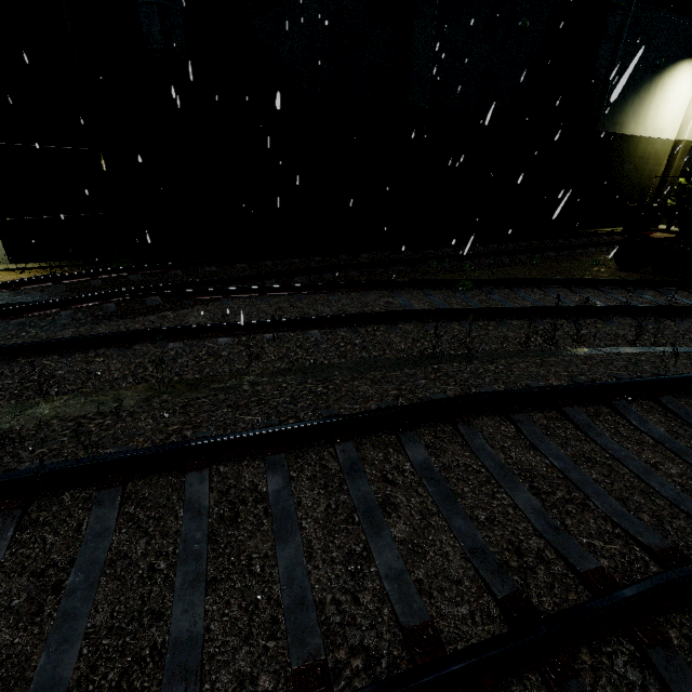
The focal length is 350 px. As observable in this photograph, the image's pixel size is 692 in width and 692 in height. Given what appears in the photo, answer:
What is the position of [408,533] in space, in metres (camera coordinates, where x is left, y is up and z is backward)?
(-0.48, -1.46, -2.69)

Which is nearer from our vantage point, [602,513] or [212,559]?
[212,559]

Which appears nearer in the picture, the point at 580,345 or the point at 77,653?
the point at 77,653

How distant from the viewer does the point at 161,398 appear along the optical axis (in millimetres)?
4457

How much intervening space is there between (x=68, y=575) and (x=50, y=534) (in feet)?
1.48

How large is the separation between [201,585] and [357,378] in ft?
10.0

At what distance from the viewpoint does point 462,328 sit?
6434 millimetres

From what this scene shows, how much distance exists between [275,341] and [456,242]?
11.3 meters

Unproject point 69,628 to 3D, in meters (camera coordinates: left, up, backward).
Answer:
(1.65, -1.69, -2.07)

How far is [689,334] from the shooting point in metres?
6.55

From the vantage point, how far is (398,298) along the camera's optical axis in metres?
7.91

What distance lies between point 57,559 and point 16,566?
9.9 inches

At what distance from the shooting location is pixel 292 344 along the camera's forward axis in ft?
18.7

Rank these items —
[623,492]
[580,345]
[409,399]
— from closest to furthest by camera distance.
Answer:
[623,492] < [409,399] < [580,345]

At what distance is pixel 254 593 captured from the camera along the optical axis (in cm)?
228

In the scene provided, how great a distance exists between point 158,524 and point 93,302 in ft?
18.8

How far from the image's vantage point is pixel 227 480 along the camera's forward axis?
3.10 m

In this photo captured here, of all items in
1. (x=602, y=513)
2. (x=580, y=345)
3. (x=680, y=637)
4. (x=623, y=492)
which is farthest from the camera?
(x=580, y=345)

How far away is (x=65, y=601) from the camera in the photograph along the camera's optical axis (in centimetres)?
220

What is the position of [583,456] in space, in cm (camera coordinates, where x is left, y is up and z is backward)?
(-240, -112, -349)

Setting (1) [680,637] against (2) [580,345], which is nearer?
(1) [680,637]

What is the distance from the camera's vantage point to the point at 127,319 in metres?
6.42

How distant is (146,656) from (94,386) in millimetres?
3626
